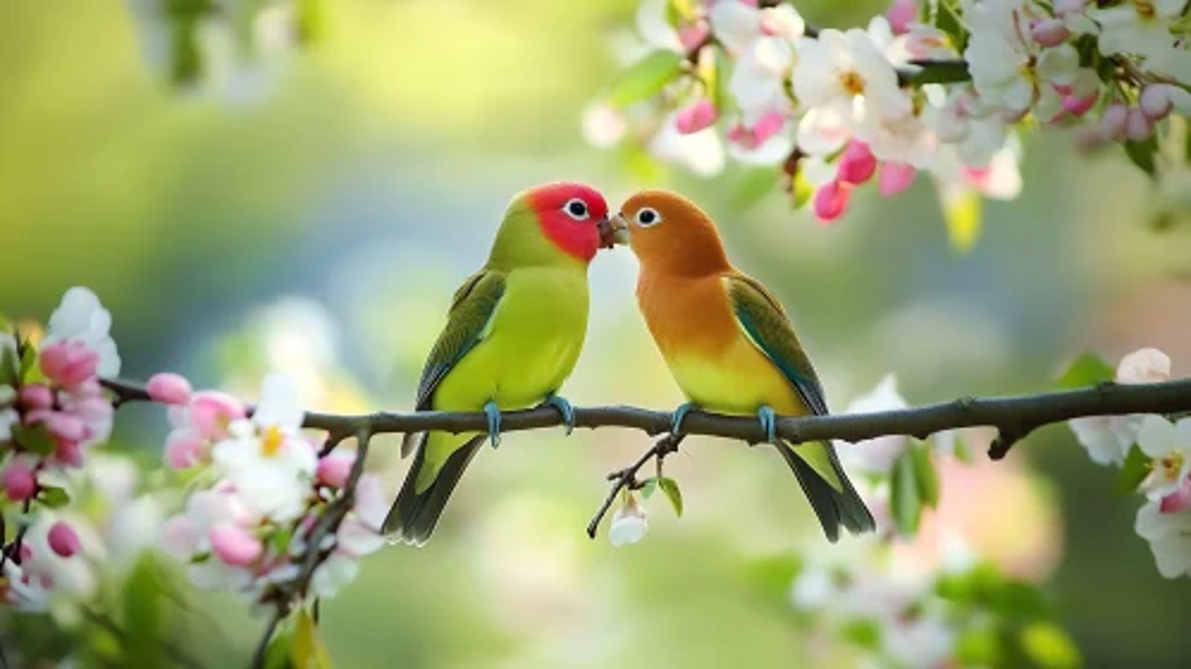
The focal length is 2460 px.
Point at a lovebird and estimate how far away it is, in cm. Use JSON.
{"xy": [502, 342], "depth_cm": 91.1}
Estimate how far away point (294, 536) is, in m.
0.854
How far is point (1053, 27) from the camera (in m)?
0.821
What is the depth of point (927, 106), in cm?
89.1
